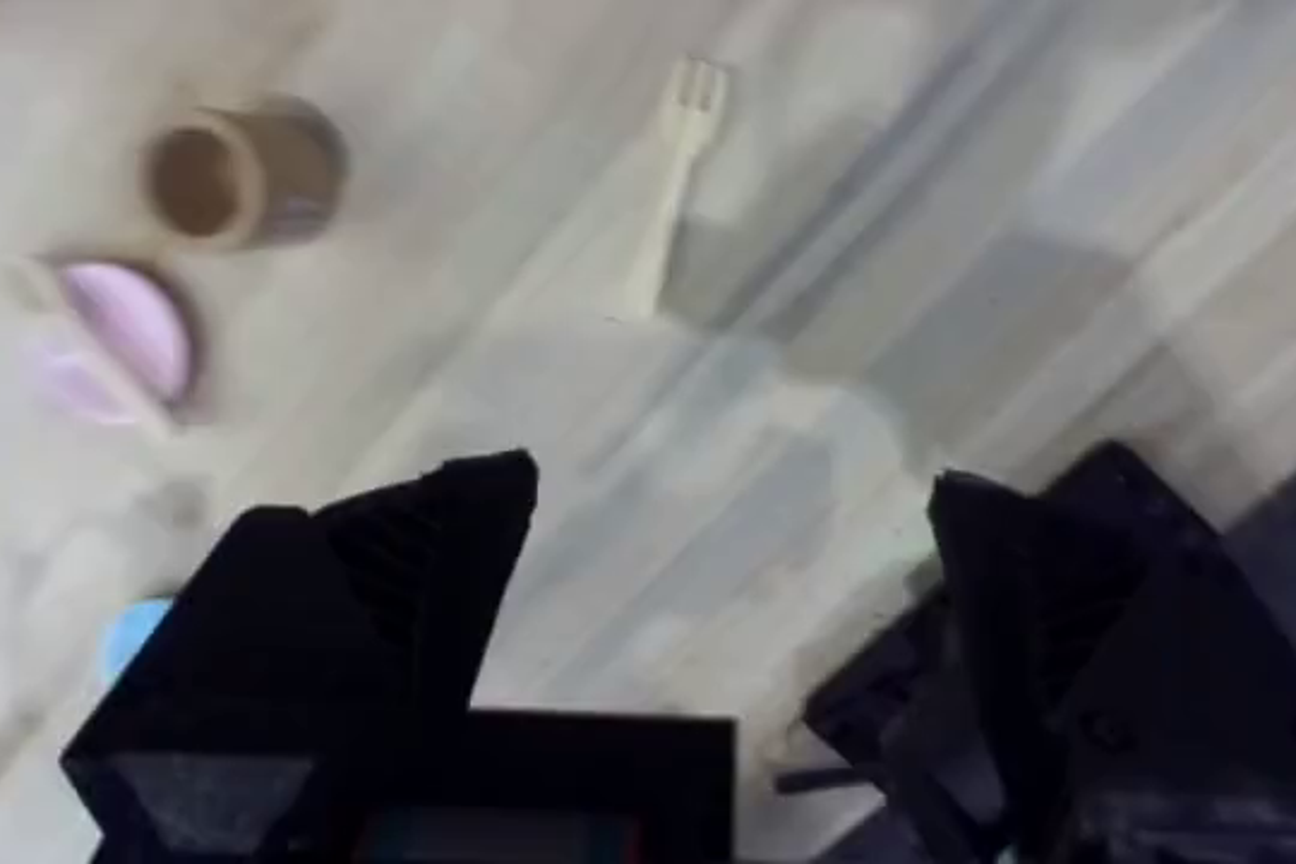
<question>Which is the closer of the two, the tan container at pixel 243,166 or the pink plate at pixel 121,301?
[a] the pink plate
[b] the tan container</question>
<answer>[b]</answer>
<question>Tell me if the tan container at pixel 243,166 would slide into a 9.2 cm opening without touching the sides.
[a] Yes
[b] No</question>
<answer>[a]</answer>
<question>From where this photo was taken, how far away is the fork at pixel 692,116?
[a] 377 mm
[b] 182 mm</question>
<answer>[a]</answer>
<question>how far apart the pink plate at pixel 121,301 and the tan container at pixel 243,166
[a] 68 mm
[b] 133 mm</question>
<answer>[b]</answer>
